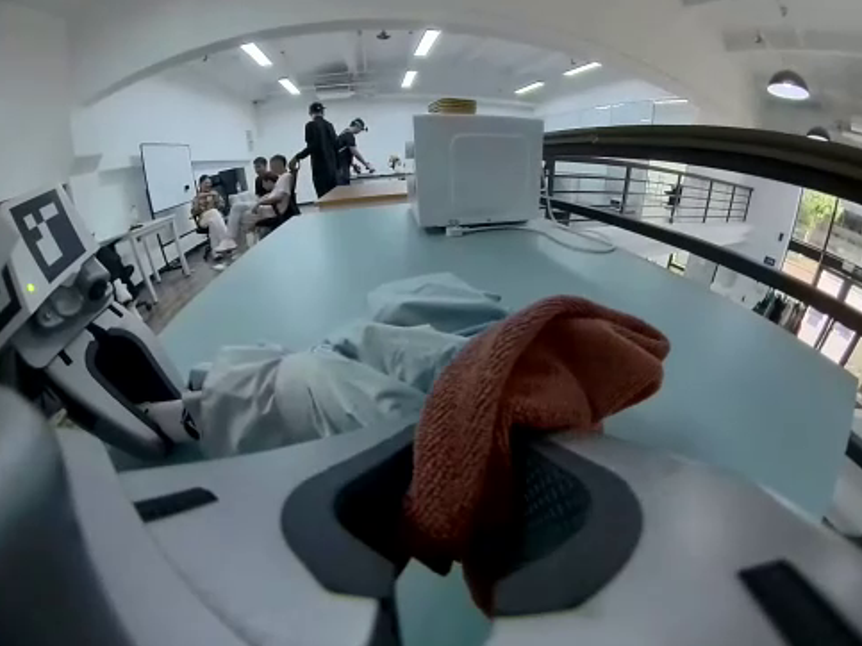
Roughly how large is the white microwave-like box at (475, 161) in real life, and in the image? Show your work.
Real size ≈ 24.6 cm
Edges: (475, 115), (475, 225)
Apparent size = 225 - 115 = 110 px
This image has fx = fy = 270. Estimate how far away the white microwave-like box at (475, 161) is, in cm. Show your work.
Distance = focal length · real size / apparent size = 270 · 24.6 / 110 = 60.4 cm
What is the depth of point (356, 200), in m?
1.389
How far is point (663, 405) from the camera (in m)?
0.176
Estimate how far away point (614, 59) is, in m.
2.647
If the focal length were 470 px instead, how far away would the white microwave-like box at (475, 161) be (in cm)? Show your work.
Distance = focal length · real size / apparent size = 470 · 24.6 / 110 = 105.1 cm
